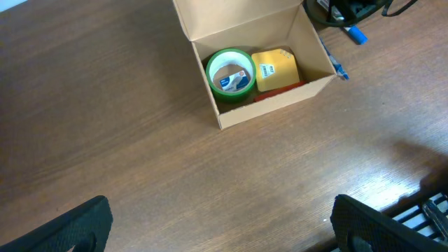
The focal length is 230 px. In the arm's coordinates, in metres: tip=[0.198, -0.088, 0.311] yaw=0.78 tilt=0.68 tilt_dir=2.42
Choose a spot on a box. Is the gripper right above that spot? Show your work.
Box: pixel (253, 25)
Where the gripper would land: (233, 185)
Gap right in the picture ≈ 0.033 m
Gap up in the picture ≈ 0.260 m
Picture right, in the arm's axes = (cos(yaw), sin(yaw)) = (cos(0.78), sin(0.78)) = (0.711, 0.703)
Picture up, in the arm's axes = (-sin(yaw), cos(yaw)) = (-0.703, 0.711)
Move = gap right * picture right + gap up * picture up = 0.033 * (0.711, 0.703) + 0.260 * (-0.703, 0.711) = (-0.159, 0.208) m
New position = tip + move = (0.198, -0.088) + (-0.159, 0.208) = (0.039, 0.120) m
Length of the move = sqrt((-0.159)^2 + 0.208^2) = 0.262 m
Lined up (within 0.02 m)? 0.262 >= 0.02, so no
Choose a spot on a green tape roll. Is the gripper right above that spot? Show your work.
Green tape roll: pixel (231, 56)
Where the gripper would land: (233, 185)
Gap right in the picture ≈ -0.005 m
Gap up in the picture ≈ 0.233 m
Picture right, in the arm's axes = (cos(yaw), sin(yaw)) = (cos(0.78), sin(0.78)) = (0.711, 0.703)
Picture up, in the arm's axes = (-sin(yaw), cos(yaw)) = (-0.703, 0.711)
Move = gap right * picture right + gap up * picture up = -0.005 * (0.711, 0.703) + 0.233 * (-0.703, 0.711) = (-0.167, 0.162) m
New position = tip + move = (0.198, -0.088) + (-0.167, 0.162) = (0.031, 0.074) m
Length of the move = sqrt((-0.167)^2 + 0.162^2) = 0.233 m
Lined up (within 0.02 m)? 0.233 >= 0.02, so no
